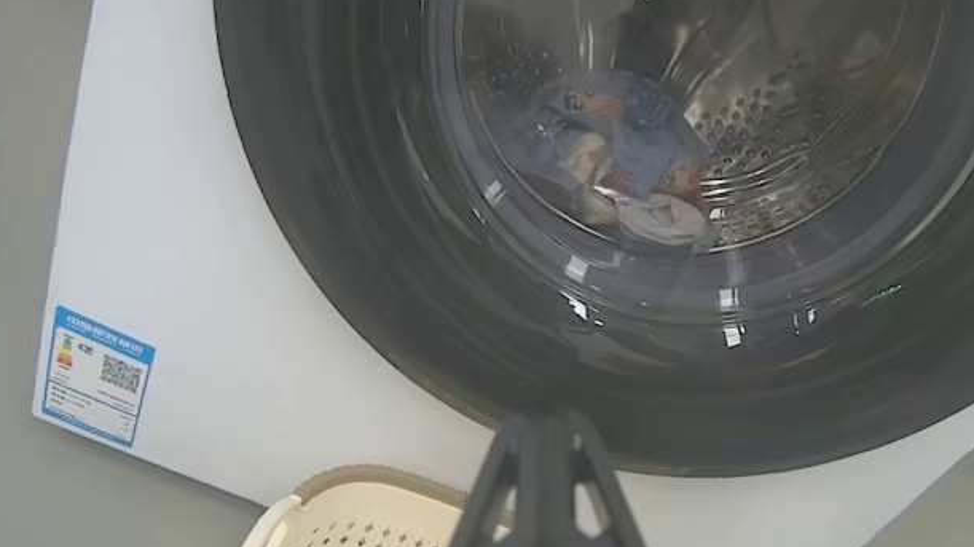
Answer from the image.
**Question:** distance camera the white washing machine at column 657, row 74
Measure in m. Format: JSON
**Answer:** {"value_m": 0.474}

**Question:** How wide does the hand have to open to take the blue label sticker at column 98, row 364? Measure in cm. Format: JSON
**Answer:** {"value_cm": 6.7}

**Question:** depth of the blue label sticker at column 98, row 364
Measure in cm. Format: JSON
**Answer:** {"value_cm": 52.8}

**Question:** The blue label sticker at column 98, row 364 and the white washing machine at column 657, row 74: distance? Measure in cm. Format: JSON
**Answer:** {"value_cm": 41.8}

